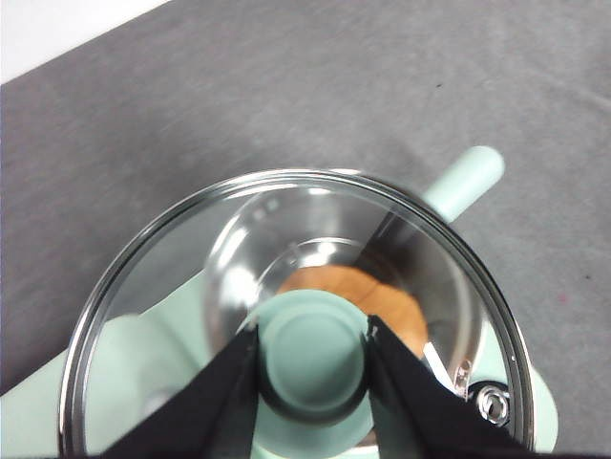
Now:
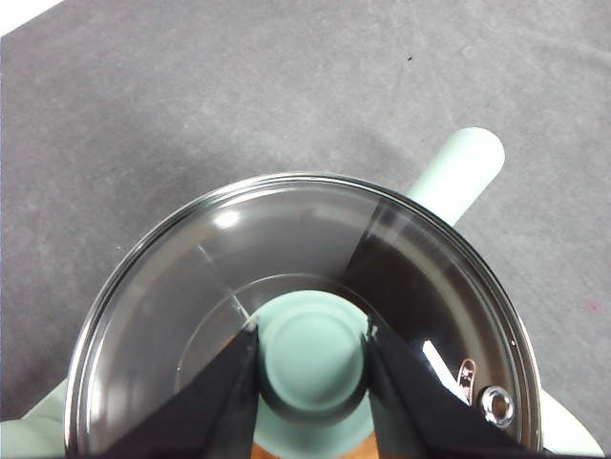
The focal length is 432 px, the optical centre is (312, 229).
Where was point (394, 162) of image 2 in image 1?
[417, 168]
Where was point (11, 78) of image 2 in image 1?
[115, 66]
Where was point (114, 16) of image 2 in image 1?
[200, 24]
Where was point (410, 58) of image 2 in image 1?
[438, 85]
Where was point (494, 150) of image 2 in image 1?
[495, 165]
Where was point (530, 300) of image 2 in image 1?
[513, 288]
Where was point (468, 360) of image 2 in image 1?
moved
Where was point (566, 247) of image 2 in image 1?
[547, 250]
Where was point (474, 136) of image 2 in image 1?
[481, 153]
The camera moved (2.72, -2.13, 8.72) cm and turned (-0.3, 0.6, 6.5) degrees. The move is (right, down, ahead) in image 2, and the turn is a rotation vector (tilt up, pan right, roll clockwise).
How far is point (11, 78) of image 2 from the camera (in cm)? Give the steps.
Match in image 1: (115, 66)
Lens distortion: small
Corrected for the turn = (115, 66) rotated by (0.3, -0.6, -6.5) degrees = (92, 86)
Disparity in x = 92 − 11 = 81 px
Pixels from centre = 92 − 312 = -220 px
Depth = (focal length × move right − pixels from centre × move ahead) / disparity = (432 × 2.72 − (-220) × 8.72) / 81 = (1175.04 − (-1918.4)) / 81 = 3093.44 / 81 = 38.2 cm
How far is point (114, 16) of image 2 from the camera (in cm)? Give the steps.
Match in image 1: (200, 24)
Lens distortion: small
Corrected for the turn = (200, 24) rotated by (0.3, -0.6, -6.5) degrees = (172, 35)
Disparity in x = 172 − 114 = 58 px
Pixels from centre = 172 − 312 = -140 px
Depth = (focal length × move right − pixels from centre × move ahead) / disparity = (432 × 2.72 − (-140) × 8.72) / 58 = (1175.04 − (-1220.8)) / 58 = 2395.84 / 58 = 41.3 cm
